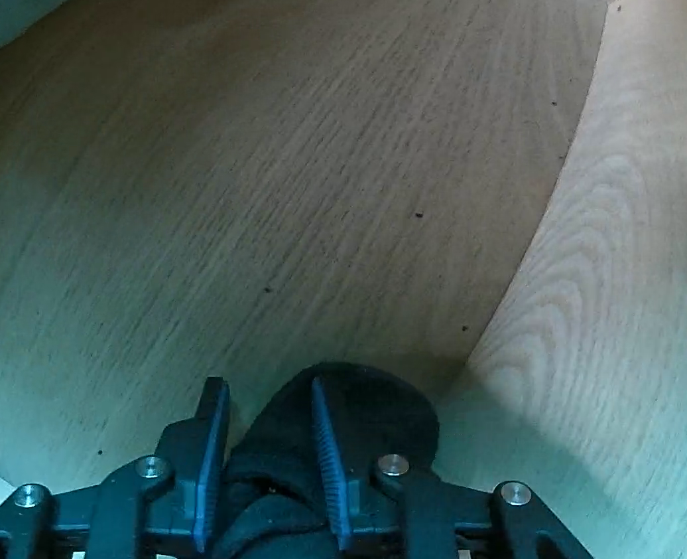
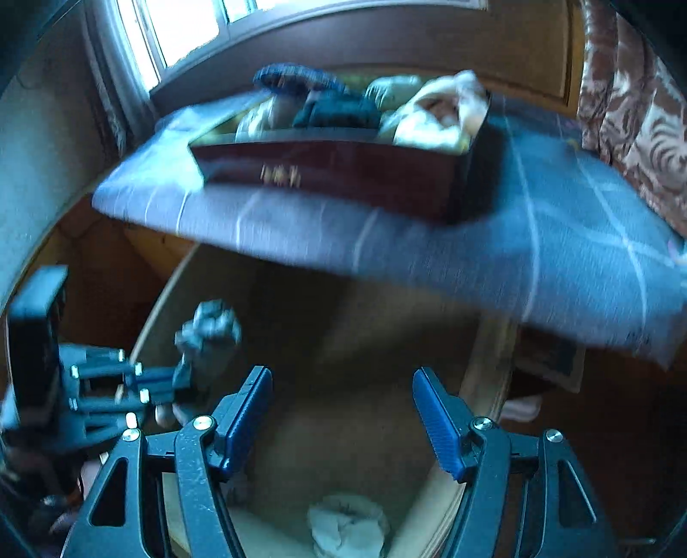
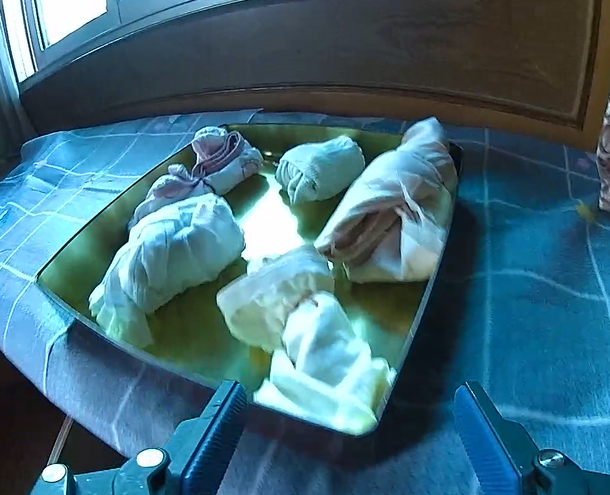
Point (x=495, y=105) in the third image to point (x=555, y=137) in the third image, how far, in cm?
9.4
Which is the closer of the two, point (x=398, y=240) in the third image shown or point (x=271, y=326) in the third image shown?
point (x=271, y=326) in the third image shown
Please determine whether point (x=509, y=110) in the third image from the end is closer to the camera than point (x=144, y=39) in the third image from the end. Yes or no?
No.
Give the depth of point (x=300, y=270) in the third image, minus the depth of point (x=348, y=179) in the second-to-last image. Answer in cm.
4.3
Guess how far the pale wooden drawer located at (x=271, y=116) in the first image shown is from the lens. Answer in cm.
13.9
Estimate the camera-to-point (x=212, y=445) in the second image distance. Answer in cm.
6.6
